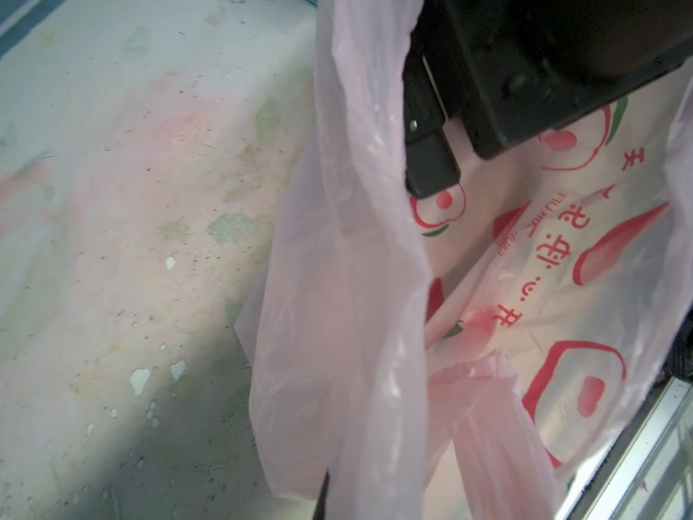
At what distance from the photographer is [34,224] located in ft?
1.042

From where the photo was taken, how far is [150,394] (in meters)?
0.244

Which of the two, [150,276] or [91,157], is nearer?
[150,276]

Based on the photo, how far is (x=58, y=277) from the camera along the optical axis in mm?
293

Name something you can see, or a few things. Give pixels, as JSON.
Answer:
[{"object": "plastic bag", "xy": [348, 270]}]

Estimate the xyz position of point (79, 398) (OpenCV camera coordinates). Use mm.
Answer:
(-237, 115, 252)

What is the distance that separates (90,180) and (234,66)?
0.640 ft

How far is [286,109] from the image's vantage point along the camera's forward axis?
1.042 feet

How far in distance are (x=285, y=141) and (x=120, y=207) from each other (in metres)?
0.183

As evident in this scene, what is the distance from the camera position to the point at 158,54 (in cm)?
37.0

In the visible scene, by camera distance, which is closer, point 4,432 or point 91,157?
point 4,432

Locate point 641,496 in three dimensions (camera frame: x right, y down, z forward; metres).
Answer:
(0.196, 0.145, 0.179)

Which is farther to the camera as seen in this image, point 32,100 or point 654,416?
point 32,100

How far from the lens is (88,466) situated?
9.15 inches

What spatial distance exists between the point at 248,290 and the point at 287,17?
30.1 centimetres

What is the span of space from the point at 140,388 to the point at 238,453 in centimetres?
10.4

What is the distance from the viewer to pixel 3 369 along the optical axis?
0.271m

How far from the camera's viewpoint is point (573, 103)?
7.6 cm
